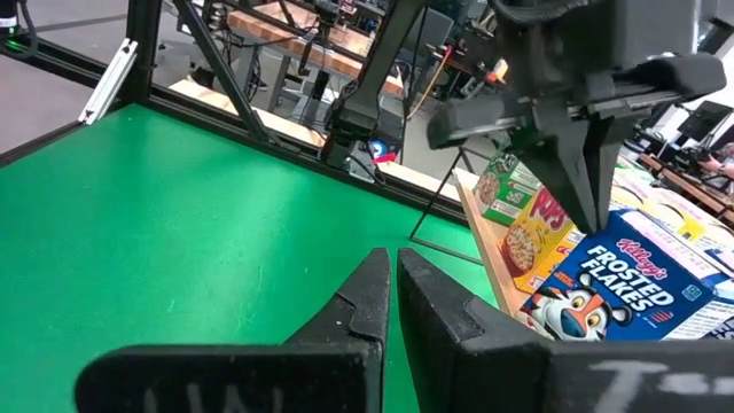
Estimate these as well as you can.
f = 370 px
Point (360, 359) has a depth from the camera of 3.5 cm.
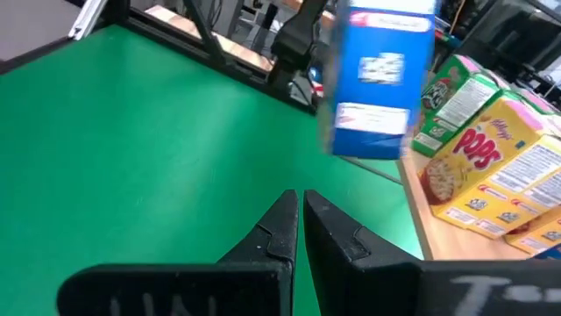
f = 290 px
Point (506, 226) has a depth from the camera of 30.6 cm.
